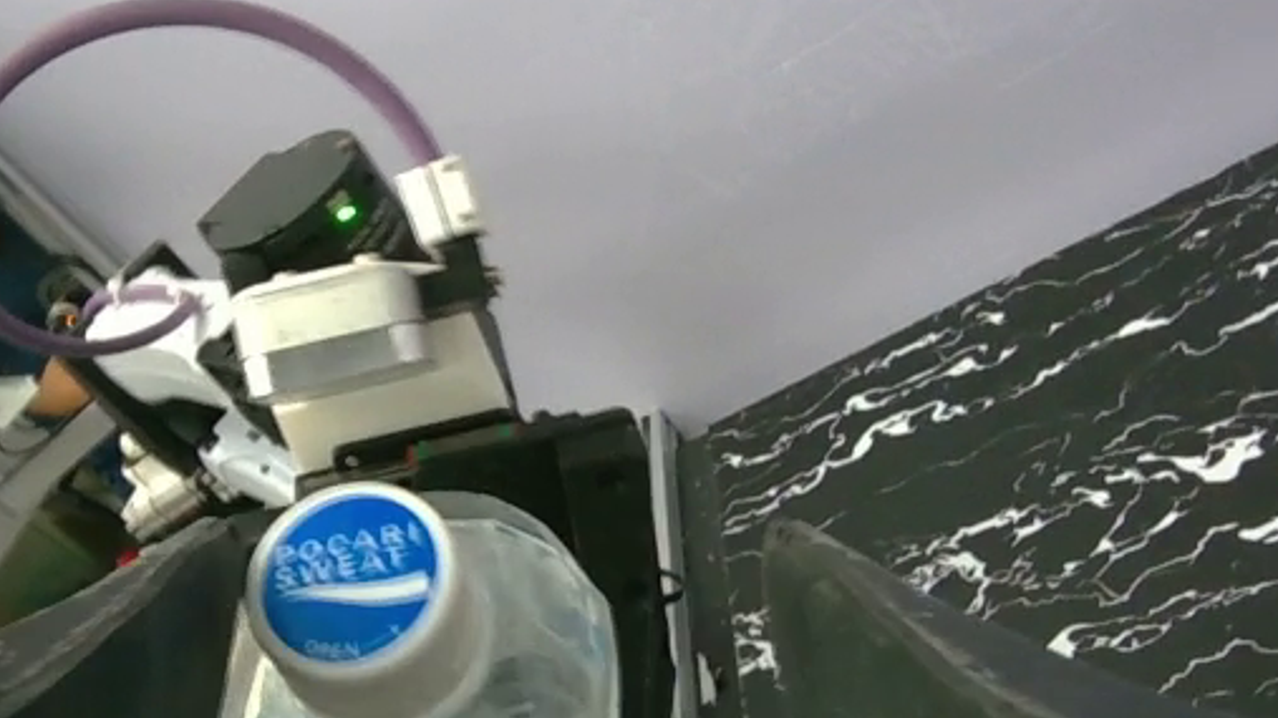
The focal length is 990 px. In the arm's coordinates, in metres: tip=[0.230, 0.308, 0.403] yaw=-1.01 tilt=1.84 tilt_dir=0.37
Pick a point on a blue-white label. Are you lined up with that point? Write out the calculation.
Blue-white label: at (349, 570)
Where the gripper would land if it went straight down: (585, 631)
Gap right in the picture ≈ -0.012 m
Gap up in the picture ≈ -0.016 m, after correcting for the viewing angle (in raw pixels, the point is above the landing spot)
Picture right, in the arm's axes = (cos(yaw), sin(yaw)) = (cos(-1.01), sin(-1.01)) = (0.532, -0.847)
Picture up, in the arm's axes = (-sin(yaw), cos(yaw)) = (0.847, 0.532)
Move = gap right * picture right + gap up * picture up = -0.012 * (0.532, -0.847) + (-0.016) * (0.847, 0.532) = (-0.020, 0.002) m
Goal = tip + move = (0.230, 0.308) + (-0.020, 0.002) = (0.210, 0.310) m
Distance to move = sqrt((-0.020)^2 + 0.002^2) = 0.02010 m
Lined up (within 0.02 m)? 0.02010 >= 0.02, so no
